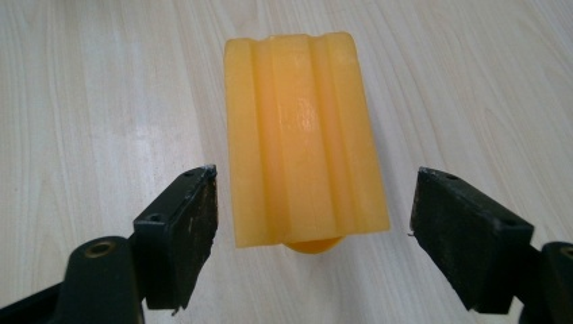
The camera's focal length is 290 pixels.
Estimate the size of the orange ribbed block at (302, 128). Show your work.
True size ≈ 11.6 cm
Edges: (295, 35), (313, 251)
Size in pixels = √((313 − 295)² + (251 − 35)²) = 217 px
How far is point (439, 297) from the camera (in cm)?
20.5
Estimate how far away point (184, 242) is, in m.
0.072
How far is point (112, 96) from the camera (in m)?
0.241
